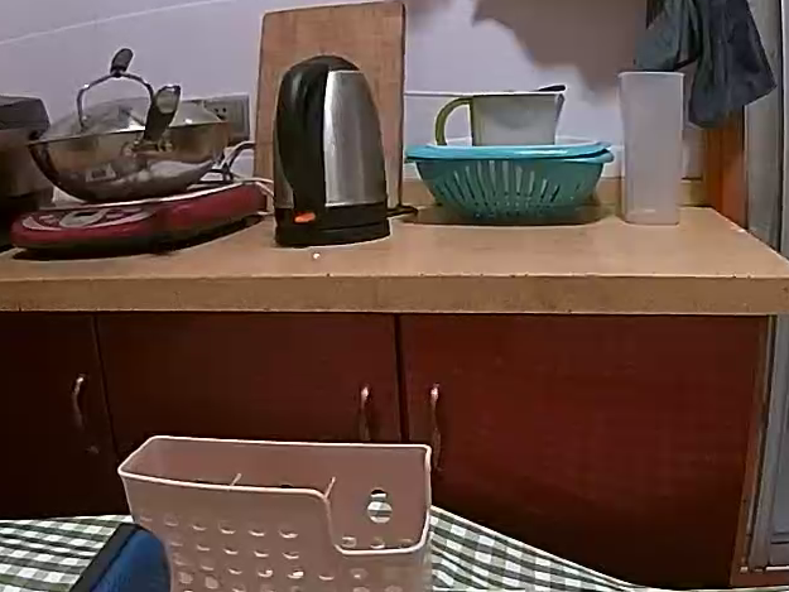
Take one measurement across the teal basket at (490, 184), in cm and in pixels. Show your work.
Real size ≈ 24.1 cm
Edges: (425, 184), (597, 182)
Size in pixels = √((597 - 425)² + (184 - 182)²) = 172 px
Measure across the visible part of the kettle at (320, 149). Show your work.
Real size ≈ 13.8 cm
Edges: (273, 153), (382, 145)
Size in pixels = √((382 - 273)² + (153 - 145)²) = 109 px
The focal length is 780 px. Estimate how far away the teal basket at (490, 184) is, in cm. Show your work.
Distance = focal length × real size / size in pixels = 780 × 24.1 / 172 = 109.3 cm
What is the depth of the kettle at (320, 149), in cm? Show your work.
Distance = focal length × real size / size in pixels = 780 × 13.8 / 109 = 98.8 cm
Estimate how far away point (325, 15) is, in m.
1.244
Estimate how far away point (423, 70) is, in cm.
127.3
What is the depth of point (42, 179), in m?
1.115
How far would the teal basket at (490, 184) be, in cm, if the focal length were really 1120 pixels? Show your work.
Distance = focal length × real size / size in pixels = 1120 × 24.1 / 172 = 156.9 cm
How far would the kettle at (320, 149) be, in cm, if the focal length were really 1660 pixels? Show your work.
Distance = focal length × real size / size in pixels = 1660 × 13.8 / 109 = 210.2 cm
